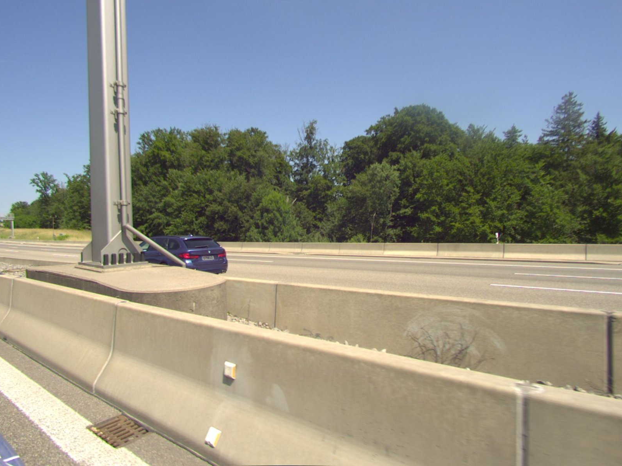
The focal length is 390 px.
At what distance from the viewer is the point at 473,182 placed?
174 ft

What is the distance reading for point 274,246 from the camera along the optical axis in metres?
9.95

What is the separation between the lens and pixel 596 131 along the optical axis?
68.0 m

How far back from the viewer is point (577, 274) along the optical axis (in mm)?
13486

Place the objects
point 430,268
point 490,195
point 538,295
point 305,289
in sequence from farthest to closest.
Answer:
point 490,195 → point 430,268 → point 305,289 → point 538,295

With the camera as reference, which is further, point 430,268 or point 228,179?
point 228,179

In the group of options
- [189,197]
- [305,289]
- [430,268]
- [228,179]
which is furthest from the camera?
[228,179]

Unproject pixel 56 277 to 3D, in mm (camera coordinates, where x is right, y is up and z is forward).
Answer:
(-6730, -1149, 9871)

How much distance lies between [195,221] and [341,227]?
24.5 meters

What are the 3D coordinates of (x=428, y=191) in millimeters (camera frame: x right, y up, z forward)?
(15937, 5521, 53930)

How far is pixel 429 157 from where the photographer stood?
63025 mm

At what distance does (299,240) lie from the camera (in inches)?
2341

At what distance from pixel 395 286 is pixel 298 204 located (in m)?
63.4

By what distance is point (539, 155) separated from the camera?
5535 centimetres

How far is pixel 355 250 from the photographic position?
27.1 meters

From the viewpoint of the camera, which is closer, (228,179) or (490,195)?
(490,195)

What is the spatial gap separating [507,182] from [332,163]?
34.7 m

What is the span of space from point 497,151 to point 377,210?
1659cm

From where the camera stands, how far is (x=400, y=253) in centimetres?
2487

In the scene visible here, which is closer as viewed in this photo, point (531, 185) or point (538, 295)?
point (538, 295)

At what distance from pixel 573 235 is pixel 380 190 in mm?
22759

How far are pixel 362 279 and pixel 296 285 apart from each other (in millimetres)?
2533

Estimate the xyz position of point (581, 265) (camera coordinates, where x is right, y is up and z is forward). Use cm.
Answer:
(1143, -134, 1718)
